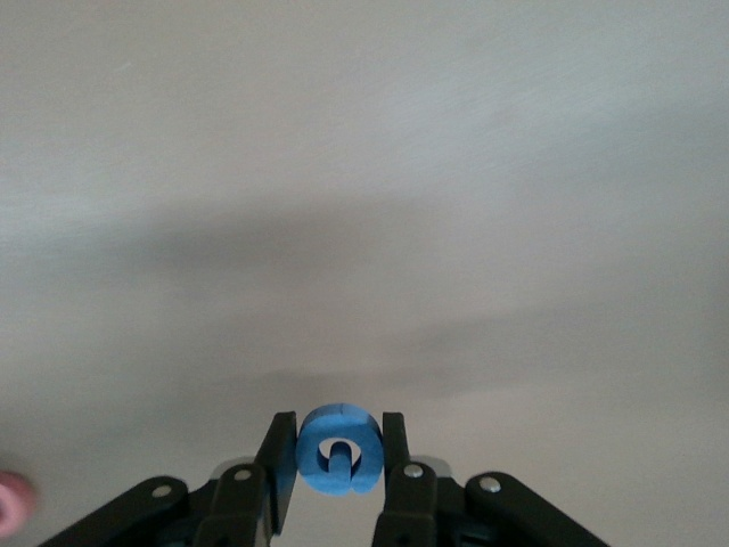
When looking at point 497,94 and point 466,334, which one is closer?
point 497,94

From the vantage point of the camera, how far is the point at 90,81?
0.187m

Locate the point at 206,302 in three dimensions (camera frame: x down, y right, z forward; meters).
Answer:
(0.013, -0.076, 0.208)

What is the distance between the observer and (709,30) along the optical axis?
189 mm

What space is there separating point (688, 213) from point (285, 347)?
0.661ft

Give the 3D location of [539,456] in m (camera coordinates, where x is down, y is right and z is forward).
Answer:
(0.095, 0.090, 0.230)

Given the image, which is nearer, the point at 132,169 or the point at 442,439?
the point at 132,169

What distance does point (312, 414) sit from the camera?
13.7cm

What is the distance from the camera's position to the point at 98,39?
0.183 metres

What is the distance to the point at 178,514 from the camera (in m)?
0.105

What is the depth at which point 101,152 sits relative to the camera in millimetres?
193

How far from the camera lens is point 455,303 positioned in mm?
211

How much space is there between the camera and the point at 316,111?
0.628 ft

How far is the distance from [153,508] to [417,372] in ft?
0.456

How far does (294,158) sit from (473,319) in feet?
0.369

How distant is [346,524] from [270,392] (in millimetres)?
86

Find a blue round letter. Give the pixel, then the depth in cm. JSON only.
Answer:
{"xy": [337, 451], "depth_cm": 13.7}

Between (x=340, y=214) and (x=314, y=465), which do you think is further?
(x=340, y=214)
